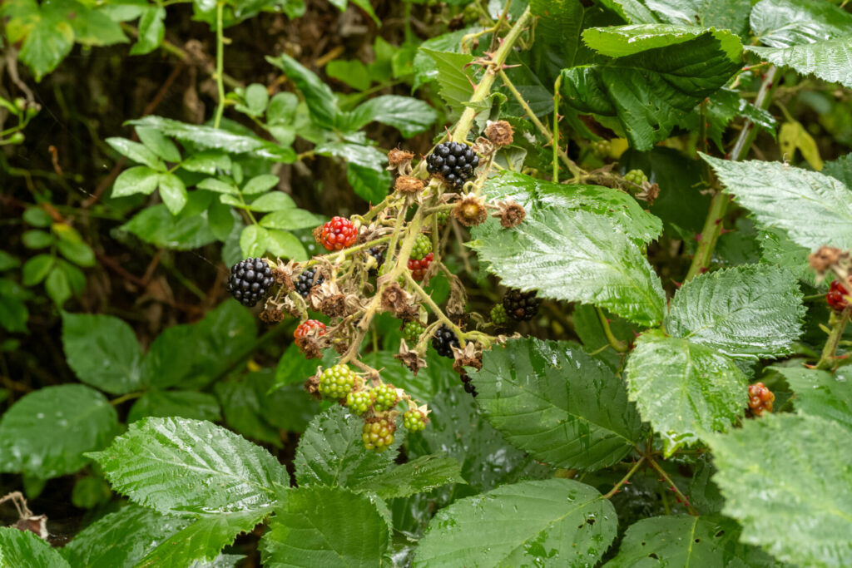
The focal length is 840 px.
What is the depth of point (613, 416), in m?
0.34
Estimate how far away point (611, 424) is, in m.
0.34
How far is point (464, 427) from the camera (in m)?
0.40
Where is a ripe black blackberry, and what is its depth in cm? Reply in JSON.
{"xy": [453, 163], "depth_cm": 30.7}
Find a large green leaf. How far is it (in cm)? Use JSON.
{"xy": [190, 467], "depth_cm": 34.5}
